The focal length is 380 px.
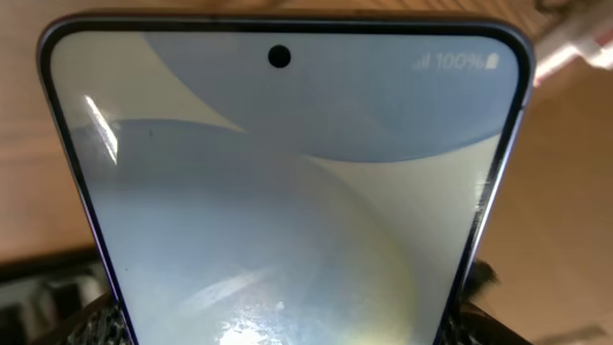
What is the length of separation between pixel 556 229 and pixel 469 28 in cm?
89.3

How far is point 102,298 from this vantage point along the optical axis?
83 millimetres

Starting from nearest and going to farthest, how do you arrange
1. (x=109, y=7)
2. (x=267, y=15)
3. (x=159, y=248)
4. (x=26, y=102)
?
(x=267, y=15)
(x=159, y=248)
(x=109, y=7)
(x=26, y=102)

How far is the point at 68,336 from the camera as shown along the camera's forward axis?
0.066 meters

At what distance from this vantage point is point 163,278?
0.079 m

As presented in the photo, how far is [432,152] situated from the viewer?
64mm

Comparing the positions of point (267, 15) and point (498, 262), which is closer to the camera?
point (267, 15)

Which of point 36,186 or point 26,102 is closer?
point 26,102

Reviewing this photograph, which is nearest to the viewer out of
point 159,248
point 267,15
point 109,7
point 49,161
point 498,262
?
point 267,15

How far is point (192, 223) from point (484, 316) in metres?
0.062

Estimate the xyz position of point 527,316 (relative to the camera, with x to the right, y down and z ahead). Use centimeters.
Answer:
(47.8, 31.3, 83.6)

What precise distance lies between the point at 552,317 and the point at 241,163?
95.8cm

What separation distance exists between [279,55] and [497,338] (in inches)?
2.51

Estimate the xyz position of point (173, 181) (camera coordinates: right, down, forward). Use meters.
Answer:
(-0.024, 0.002, 0.067)

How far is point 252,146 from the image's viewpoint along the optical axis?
0.064 metres

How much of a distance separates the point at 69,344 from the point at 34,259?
1.091 feet

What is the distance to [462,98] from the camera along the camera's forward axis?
0.059 m

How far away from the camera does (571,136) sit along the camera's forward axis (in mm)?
764

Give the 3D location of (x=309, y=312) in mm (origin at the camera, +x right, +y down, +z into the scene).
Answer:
(1, 31, 83)

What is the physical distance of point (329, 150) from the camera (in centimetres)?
6.4

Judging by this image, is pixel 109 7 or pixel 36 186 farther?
pixel 36 186

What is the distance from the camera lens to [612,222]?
73.3 cm

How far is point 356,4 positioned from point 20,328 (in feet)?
1.273
